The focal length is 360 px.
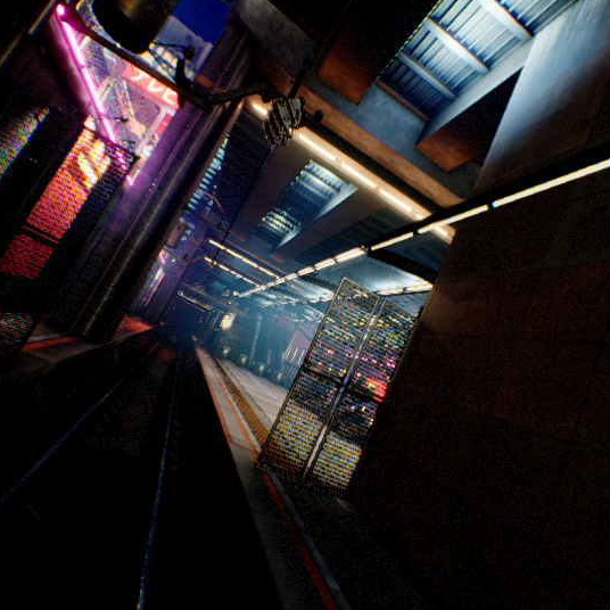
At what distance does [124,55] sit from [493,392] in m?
8.10

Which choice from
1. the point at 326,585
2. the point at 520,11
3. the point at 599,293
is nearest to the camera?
the point at 326,585

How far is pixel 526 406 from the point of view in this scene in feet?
19.6

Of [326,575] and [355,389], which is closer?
[326,575]

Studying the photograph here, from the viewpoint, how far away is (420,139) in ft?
55.0

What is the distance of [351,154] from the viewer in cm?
1757

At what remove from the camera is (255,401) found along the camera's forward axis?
1809 centimetres

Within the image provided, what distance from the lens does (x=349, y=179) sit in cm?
2040

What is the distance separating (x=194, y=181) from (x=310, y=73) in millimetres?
6772

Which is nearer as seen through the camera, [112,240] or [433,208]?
[112,240]

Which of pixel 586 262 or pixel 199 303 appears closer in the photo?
pixel 586 262

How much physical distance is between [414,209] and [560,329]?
1427 cm

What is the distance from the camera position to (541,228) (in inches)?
297

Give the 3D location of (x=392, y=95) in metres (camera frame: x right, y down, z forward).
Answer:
(3.93, -9.48, 16.39)

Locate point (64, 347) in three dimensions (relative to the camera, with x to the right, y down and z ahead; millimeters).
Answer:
(-6956, 1224, 10518)

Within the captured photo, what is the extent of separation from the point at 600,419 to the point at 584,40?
9.85 metres

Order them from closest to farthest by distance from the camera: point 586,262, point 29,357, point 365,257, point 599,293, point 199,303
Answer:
1. point 599,293
2. point 586,262
3. point 29,357
4. point 365,257
5. point 199,303

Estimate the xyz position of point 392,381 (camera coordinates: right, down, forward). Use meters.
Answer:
(2.26, 1.98, 9.44)

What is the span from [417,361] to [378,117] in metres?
12.3

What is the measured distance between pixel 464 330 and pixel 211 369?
18.1m

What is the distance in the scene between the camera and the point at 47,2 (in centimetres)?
481

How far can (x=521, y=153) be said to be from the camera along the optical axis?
934 centimetres

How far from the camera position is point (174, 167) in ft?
46.9
